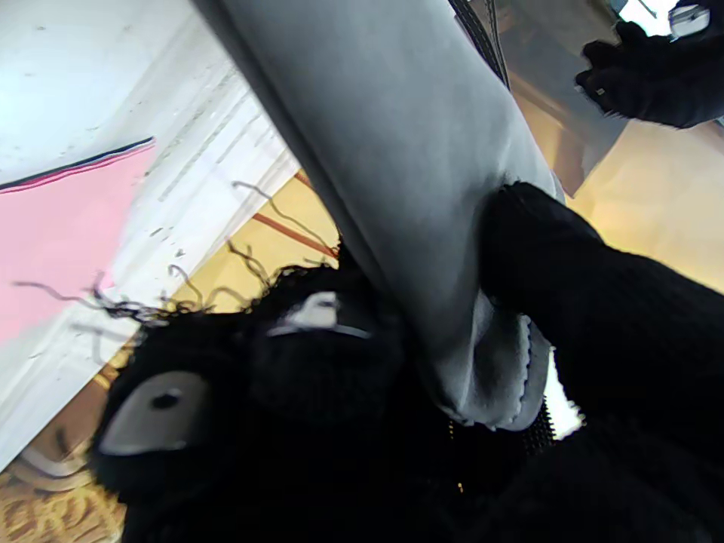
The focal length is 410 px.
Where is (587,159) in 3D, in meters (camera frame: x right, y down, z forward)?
(0.433, -0.215, 0.752)

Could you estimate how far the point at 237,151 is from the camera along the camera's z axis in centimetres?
37.6

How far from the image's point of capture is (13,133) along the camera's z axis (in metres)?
0.174

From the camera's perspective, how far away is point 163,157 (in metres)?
0.279

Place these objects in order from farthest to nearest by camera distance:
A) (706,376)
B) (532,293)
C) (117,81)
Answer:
(117,81) → (532,293) → (706,376)

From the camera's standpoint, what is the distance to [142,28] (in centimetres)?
18.6

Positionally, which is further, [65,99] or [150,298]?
[150,298]

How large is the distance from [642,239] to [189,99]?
2.580 ft

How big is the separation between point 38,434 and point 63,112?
44.4cm

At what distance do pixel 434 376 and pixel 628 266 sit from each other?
0.041 metres

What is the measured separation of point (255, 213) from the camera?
0.589 m

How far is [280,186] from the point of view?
1.954 ft

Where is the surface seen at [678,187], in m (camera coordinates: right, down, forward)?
(0.657, -0.175, 0.791)

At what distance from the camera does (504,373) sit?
0.301ft

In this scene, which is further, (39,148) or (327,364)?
(39,148)

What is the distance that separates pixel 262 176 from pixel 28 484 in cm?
41.1

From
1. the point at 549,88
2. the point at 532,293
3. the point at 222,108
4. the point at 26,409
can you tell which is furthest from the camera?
the point at 549,88

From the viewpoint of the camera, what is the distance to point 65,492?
0.466 meters

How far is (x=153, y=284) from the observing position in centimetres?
44.8

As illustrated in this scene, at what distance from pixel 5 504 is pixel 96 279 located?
0.321 metres

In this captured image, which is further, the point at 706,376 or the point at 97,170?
the point at 97,170

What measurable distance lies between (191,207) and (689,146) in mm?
1006

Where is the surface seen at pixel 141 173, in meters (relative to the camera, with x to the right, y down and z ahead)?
(-0.137, -0.061, 0.272)
